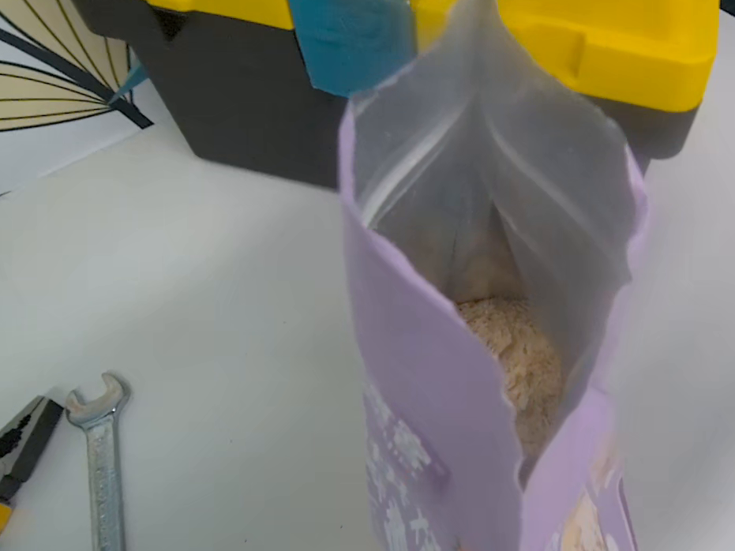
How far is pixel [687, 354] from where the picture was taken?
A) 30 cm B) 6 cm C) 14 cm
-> A
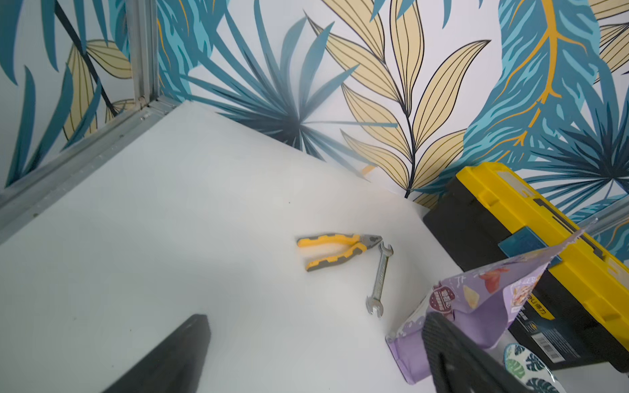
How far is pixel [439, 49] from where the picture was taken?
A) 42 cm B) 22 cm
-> A
